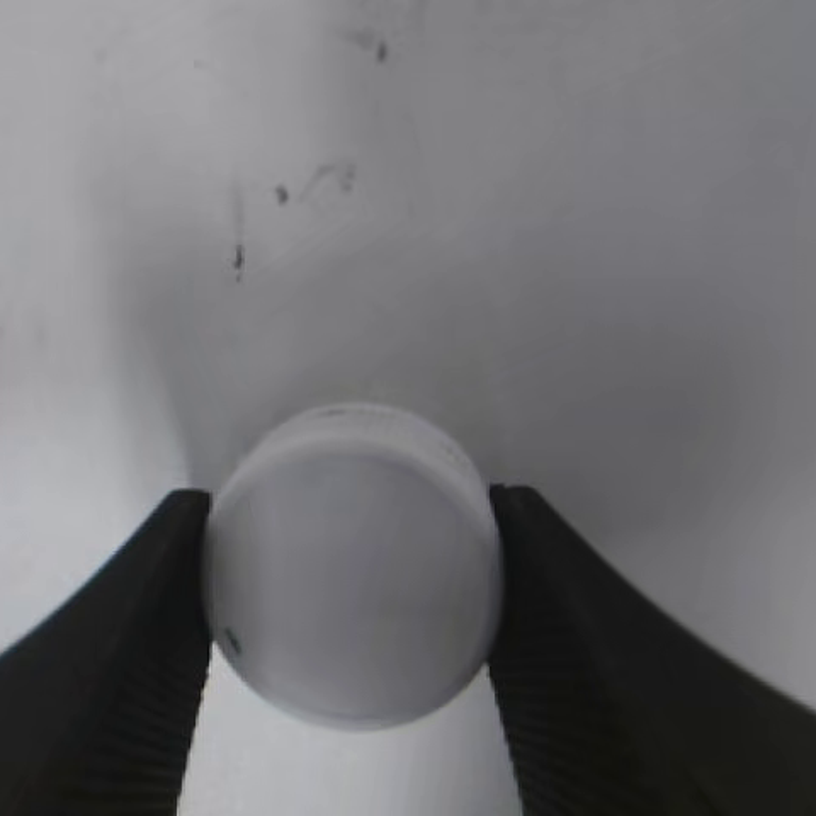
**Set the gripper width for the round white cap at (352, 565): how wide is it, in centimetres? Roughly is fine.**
4

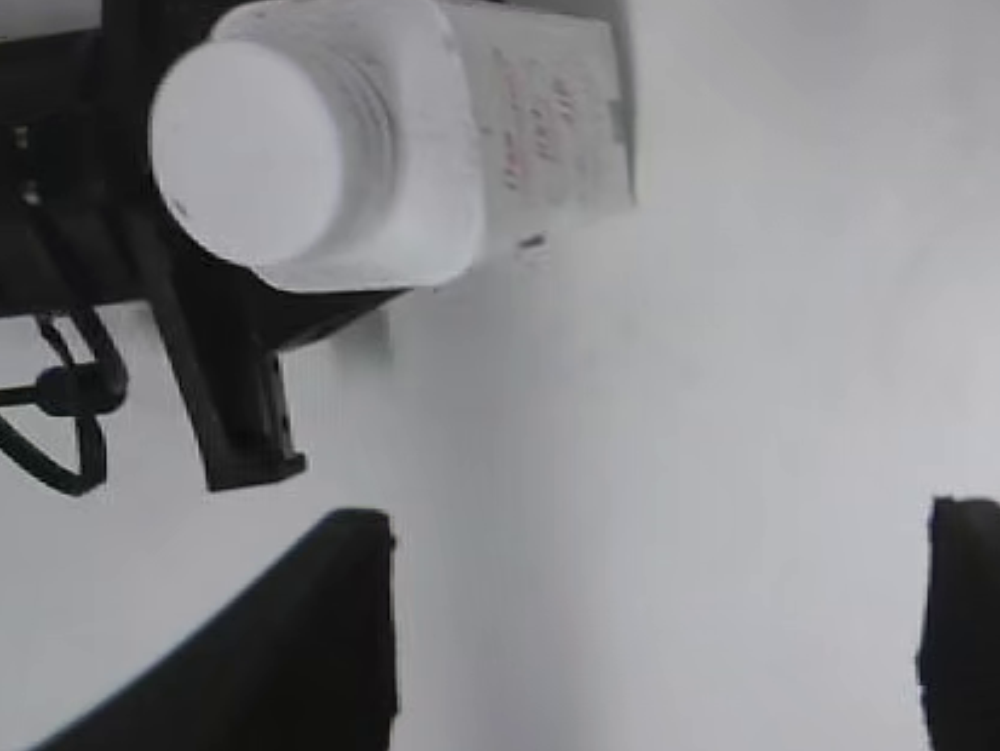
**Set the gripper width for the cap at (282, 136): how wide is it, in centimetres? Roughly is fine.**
4

